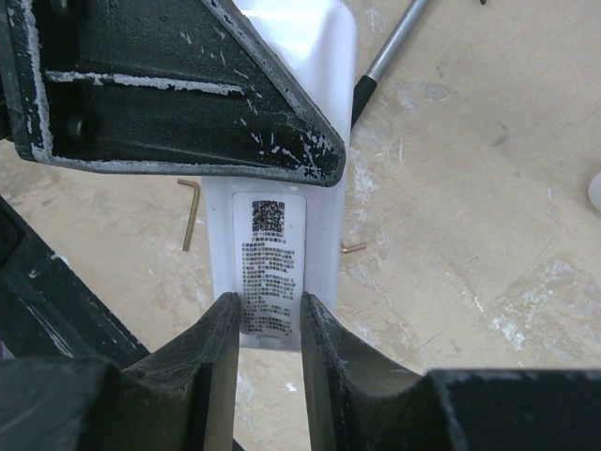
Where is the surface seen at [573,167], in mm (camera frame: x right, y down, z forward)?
(203, -43, 315)

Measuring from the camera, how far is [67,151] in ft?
0.340

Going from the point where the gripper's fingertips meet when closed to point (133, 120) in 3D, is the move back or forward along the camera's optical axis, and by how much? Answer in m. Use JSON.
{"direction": "back", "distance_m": 0.037}

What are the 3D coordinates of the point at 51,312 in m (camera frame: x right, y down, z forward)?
(-0.242, 0.084, 0.379)

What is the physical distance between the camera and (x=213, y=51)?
10.2 centimetres

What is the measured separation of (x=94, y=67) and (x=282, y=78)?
48 mm

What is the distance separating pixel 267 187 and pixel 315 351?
0.053 meters

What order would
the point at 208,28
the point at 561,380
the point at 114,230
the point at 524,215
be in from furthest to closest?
1. the point at 114,230
2. the point at 524,215
3. the point at 208,28
4. the point at 561,380

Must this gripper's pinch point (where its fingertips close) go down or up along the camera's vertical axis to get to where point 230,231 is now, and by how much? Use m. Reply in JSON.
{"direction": "up", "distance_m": 0.026}

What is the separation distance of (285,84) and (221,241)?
0.199 ft

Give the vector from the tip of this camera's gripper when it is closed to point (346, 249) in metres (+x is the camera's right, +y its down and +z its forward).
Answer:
(0.047, -0.008, 0.190)

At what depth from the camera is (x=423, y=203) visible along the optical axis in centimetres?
33.0

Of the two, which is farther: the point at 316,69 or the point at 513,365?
the point at 513,365

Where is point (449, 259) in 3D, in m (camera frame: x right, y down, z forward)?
(0.116, 0.027, 0.327)

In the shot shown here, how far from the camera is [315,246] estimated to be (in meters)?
0.141

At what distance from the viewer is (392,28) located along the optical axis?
1.095ft

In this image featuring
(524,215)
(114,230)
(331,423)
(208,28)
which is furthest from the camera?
(114,230)

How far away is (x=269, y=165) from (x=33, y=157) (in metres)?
0.062

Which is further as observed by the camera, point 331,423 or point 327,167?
point 327,167

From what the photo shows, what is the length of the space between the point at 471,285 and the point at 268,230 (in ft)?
0.793

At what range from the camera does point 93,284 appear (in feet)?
1.218

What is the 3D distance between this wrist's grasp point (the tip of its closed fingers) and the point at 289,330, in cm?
1.6

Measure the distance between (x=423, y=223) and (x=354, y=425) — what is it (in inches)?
11.50

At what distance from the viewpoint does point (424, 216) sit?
0.330m

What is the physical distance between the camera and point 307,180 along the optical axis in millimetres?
118

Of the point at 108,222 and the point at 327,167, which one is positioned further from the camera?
the point at 108,222

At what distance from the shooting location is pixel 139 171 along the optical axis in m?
0.110
